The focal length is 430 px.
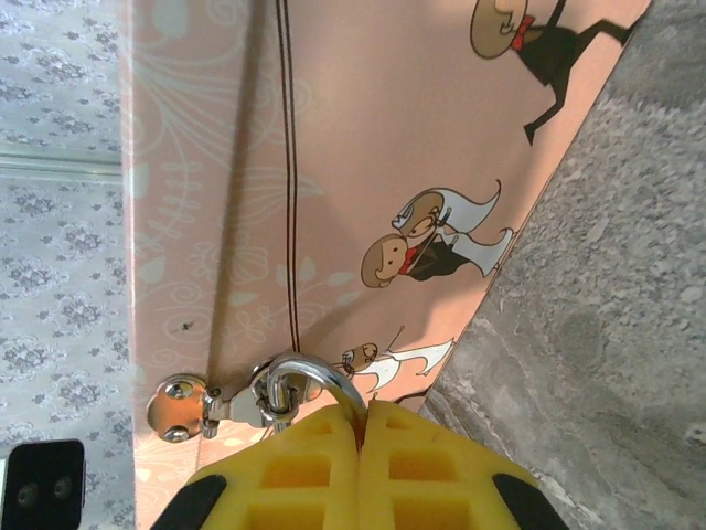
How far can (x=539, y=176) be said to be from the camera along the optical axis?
9.3 centimetres

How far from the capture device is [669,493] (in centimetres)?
7.6

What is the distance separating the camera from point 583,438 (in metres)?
0.091

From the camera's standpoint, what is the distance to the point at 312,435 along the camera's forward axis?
7.8cm

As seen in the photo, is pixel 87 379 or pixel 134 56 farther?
pixel 87 379

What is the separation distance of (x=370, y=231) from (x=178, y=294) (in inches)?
1.40

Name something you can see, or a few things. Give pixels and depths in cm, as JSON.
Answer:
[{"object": "pink tin", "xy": [364, 145], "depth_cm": 6.9}, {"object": "hasp", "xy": [182, 405], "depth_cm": 8.7}, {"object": "padlock", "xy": [311, 377], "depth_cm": 8.8}]

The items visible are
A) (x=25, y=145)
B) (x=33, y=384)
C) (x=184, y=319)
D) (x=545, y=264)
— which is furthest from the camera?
(x=25, y=145)

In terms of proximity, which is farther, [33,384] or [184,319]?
[33,384]

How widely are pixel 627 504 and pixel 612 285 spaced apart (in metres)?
0.042

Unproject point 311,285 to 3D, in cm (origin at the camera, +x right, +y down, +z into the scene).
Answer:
(-0.8, 0.4, 8.4)

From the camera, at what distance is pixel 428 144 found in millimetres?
75

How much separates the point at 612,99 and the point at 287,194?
0.218 ft

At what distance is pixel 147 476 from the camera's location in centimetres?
10.1

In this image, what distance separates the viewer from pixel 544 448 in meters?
0.100

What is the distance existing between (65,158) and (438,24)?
75.2 cm

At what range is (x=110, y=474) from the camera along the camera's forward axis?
0.570 m

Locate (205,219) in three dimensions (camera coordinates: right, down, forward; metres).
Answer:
(-0.023, -0.007, 0.065)
